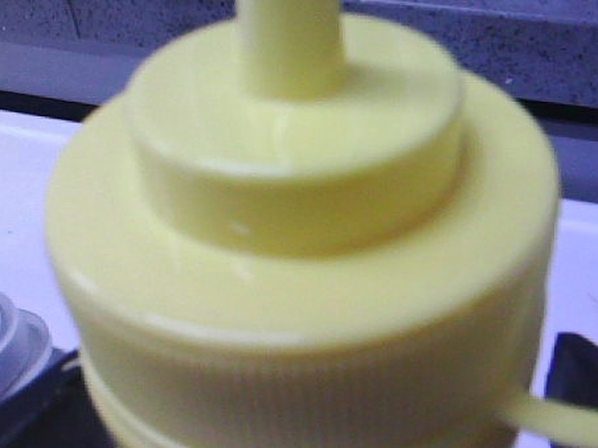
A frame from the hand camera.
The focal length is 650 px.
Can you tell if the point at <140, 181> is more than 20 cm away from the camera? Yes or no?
No

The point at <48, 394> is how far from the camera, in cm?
9.4 cm

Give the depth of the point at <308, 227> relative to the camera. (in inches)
2.4 in

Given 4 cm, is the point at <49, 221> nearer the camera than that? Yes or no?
No

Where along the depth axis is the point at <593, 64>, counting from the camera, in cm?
27.7 cm

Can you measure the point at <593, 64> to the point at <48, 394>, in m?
0.262 m

